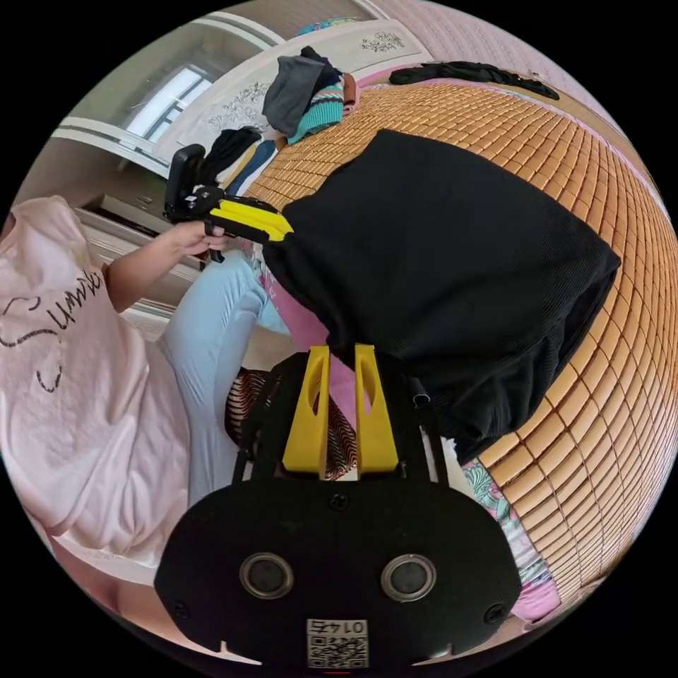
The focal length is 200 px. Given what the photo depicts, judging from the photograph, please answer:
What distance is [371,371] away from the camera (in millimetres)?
96

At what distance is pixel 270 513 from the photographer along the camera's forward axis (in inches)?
1.55

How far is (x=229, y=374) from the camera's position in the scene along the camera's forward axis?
0.315 meters

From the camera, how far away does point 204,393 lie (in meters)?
0.254

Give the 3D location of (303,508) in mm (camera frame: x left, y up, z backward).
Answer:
(10, -43, -41)

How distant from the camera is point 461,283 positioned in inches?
5.41

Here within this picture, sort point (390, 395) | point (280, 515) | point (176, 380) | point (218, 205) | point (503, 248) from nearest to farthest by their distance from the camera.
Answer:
point (280, 515)
point (390, 395)
point (503, 248)
point (218, 205)
point (176, 380)

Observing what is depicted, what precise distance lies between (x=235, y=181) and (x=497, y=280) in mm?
777

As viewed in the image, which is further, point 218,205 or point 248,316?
point 248,316

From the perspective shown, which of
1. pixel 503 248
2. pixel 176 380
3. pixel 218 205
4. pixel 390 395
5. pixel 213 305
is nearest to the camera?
pixel 390 395

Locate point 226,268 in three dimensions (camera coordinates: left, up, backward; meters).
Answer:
(0.233, 0.159, -0.348)

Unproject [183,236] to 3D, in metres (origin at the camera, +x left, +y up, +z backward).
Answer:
(0.199, 0.139, -0.181)

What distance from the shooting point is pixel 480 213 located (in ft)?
0.442

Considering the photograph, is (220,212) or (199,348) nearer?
(220,212)

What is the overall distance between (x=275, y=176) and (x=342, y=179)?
0.344 m

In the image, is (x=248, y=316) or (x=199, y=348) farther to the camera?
(x=248, y=316)

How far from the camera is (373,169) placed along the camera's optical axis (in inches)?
7.84

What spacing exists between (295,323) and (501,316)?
243mm

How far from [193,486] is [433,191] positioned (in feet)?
1.434

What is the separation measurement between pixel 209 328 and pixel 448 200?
0.384 meters

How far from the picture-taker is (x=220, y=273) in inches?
13.27

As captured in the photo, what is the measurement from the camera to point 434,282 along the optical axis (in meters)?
0.147

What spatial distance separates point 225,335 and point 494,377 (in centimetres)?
37.4
